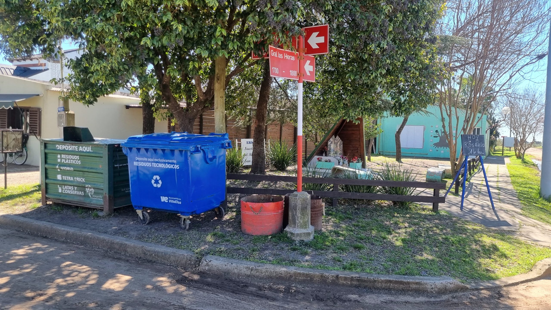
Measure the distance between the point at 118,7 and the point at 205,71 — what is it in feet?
12.8

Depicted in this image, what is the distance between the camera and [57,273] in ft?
15.4

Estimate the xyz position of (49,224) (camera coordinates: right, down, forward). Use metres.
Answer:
(-3.96, 1.21, 6.54)

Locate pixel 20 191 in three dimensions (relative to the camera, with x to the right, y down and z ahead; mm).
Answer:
(-6289, 908, 9219)

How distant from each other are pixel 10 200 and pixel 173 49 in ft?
16.7

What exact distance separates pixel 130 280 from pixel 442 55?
11.5m

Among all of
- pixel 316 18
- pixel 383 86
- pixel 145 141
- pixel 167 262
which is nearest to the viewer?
pixel 167 262

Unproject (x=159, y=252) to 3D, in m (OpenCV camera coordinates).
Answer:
(-1.65, 1.39, 5.32)

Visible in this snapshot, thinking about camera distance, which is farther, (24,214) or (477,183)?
(477,183)

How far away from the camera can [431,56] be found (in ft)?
31.0

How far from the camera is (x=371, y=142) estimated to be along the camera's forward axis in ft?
75.3

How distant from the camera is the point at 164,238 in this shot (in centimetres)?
588

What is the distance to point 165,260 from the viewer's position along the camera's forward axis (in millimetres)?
5262

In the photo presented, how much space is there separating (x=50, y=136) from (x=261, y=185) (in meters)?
9.11

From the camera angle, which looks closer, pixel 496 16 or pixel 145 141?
pixel 145 141

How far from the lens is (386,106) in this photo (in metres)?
14.0

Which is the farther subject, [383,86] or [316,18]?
[383,86]

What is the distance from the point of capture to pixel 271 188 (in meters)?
7.61

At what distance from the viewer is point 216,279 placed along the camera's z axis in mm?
4723

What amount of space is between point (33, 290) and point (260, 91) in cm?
843

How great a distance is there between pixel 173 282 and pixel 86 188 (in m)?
3.71

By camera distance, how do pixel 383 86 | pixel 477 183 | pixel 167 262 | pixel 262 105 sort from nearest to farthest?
pixel 167 262 → pixel 383 86 → pixel 262 105 → pixel 477 183

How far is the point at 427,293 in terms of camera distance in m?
4.51
